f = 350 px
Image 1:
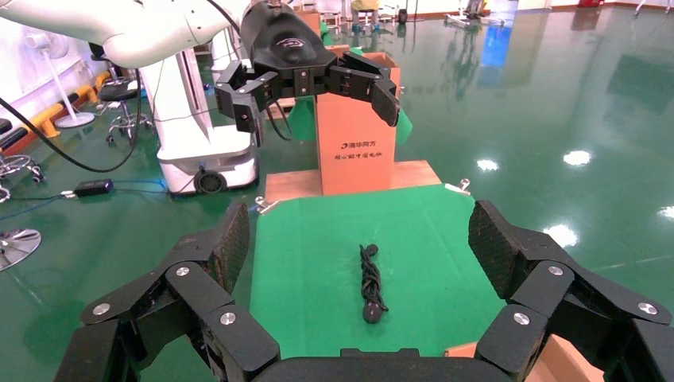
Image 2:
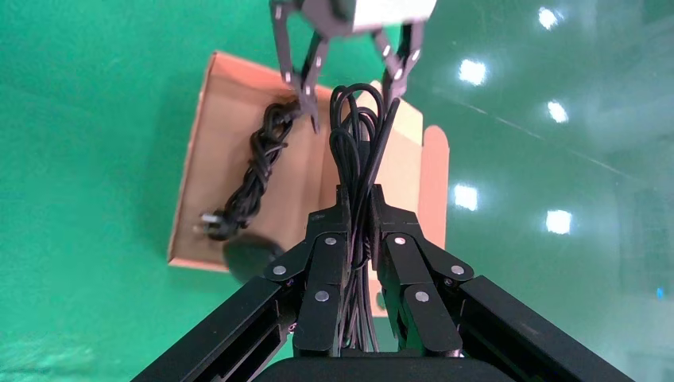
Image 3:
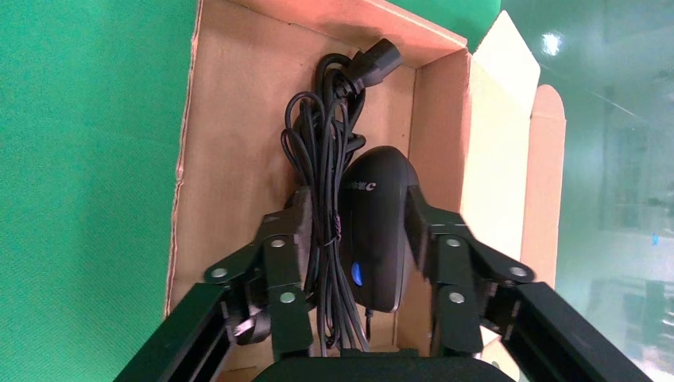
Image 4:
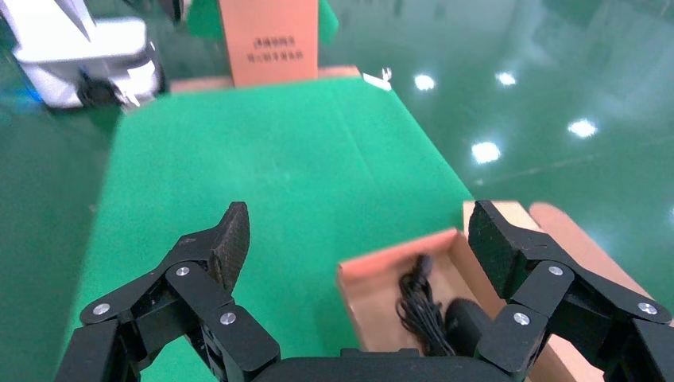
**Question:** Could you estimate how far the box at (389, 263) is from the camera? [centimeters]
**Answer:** 45 centimeters

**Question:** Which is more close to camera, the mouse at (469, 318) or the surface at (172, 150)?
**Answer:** The mouse at (469, 318)

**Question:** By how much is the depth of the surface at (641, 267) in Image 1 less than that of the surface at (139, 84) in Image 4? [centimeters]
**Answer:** 40 centimeters

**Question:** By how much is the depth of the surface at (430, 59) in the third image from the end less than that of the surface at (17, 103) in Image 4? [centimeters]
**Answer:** 124 centimeters

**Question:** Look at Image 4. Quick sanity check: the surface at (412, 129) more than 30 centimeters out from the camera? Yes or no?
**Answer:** Yes

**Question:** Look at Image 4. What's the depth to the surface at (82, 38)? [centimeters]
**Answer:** 171 centimeters

